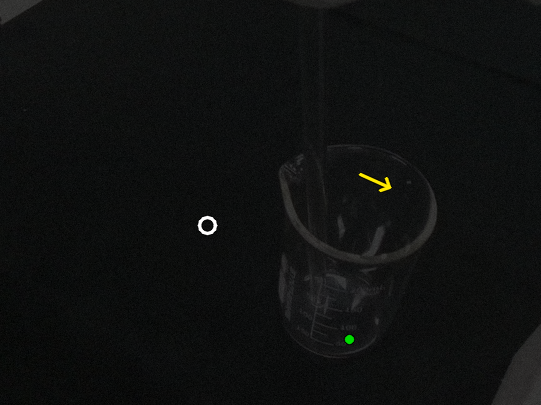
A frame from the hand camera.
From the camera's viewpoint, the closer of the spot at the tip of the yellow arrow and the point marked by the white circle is the spot at the tip of the yellow arrow.
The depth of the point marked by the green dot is 12.1 inches.
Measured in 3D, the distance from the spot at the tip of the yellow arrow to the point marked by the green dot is 3.2 inches.
